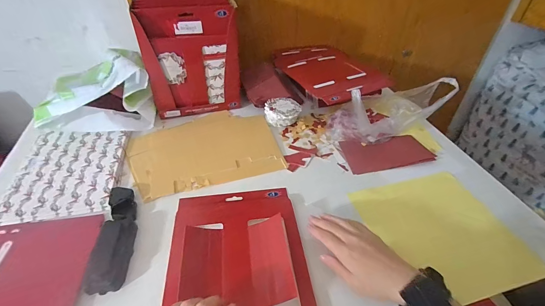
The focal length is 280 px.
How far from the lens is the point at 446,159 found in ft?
1.889

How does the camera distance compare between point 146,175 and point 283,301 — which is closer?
point 283,301

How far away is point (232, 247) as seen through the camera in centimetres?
41.5

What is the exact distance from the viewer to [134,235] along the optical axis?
437mm

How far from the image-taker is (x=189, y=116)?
0.689 m

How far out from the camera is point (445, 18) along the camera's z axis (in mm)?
1028

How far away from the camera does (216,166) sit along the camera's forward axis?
1.814 ft

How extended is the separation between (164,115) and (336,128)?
410mm

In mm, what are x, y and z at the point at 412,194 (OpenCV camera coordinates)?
(249, 75, 492)

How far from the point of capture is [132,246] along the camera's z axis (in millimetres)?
426

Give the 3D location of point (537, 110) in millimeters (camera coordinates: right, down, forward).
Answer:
(1031, -165, 1073)

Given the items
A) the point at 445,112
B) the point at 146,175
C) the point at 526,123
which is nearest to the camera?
the point at 146,175

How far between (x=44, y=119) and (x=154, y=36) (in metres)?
0.277

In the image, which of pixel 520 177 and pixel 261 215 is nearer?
pixel 261 215

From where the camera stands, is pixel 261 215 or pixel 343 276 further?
pixel 261 215

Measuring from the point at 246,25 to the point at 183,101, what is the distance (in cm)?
31.8

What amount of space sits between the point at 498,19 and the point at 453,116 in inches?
17.79

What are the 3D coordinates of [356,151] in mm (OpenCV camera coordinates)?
(178, -3, 587)

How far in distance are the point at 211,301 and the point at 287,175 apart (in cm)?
28.3

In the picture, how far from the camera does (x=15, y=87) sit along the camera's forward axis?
78.3 cm

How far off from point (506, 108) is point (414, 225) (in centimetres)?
106.6

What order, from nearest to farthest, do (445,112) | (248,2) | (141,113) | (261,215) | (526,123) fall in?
(261,215), (141,113), (248,2), (526,123), (445,112)

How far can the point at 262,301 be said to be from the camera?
35.7 cm
